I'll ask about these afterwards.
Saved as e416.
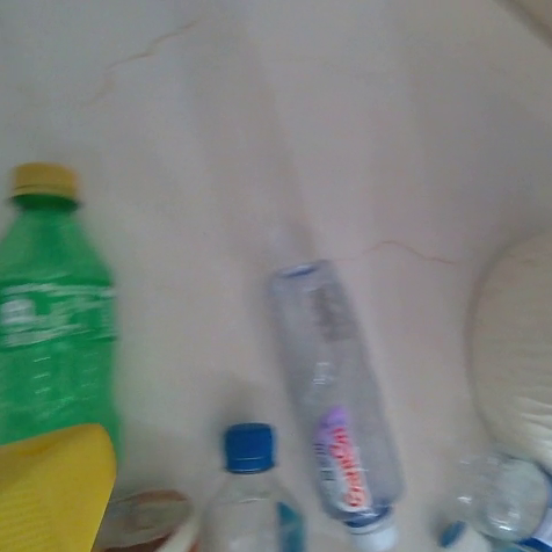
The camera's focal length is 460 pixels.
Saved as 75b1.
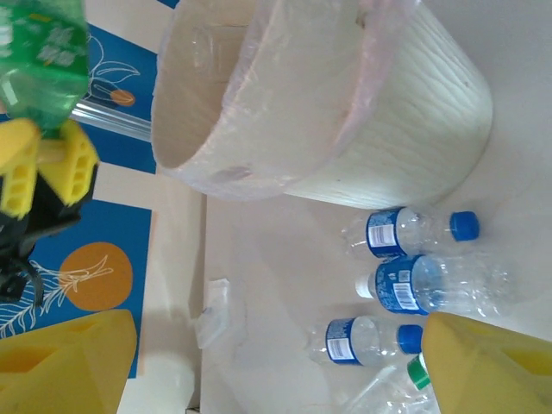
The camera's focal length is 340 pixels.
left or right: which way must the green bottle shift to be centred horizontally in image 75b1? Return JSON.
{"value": "right"}
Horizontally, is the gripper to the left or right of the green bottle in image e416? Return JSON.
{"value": "right"}
